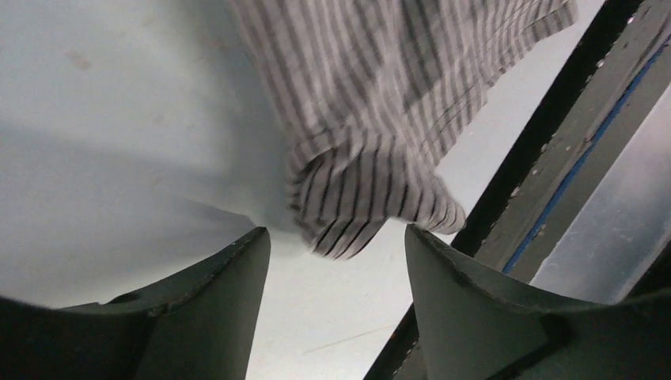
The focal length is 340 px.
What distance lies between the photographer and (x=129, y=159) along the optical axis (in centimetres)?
11.3

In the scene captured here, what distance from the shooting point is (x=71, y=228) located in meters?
0.11

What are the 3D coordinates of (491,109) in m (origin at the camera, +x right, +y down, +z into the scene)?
(0.090, -0.047, 0.198)

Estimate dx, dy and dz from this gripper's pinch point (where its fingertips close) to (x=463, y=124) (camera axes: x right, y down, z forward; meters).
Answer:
(0.061, -0.050, 0.011)

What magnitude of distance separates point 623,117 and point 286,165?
0.30m

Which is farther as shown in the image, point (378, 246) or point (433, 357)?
point (378, 246)

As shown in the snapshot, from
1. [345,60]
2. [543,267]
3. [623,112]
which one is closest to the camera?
[345,60]

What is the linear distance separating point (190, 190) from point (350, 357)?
16.9cm

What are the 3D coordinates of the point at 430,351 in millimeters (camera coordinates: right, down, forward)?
(30, 51, 108)

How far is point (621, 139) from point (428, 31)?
0.891 feet

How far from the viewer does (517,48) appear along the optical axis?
0.18m

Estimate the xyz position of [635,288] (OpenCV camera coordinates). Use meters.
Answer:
(0.526, 0.173, 0.596)

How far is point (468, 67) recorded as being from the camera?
14.6cm

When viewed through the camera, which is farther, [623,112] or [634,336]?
[623,112]

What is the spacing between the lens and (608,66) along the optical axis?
24.0 cm

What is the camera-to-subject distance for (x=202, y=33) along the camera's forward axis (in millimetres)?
108

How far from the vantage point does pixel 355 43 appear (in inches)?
4.68

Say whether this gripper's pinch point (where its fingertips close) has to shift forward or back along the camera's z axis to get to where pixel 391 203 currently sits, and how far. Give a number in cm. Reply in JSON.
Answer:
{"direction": "back", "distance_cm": 2.5}

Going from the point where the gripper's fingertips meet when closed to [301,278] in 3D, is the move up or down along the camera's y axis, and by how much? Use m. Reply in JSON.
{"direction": "down", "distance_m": 0.027}

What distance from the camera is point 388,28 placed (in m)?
0.12

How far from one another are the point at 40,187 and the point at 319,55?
0.10 metres

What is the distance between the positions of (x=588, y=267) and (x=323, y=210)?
16.95 inches

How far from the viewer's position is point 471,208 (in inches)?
9.13

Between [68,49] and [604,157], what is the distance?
37.1 centimetres

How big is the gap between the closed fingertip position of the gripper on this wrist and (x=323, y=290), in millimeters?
56

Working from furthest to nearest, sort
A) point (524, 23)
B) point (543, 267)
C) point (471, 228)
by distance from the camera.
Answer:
1. point (543, 267)
2. point (471, 228)
3. point (524, 23)
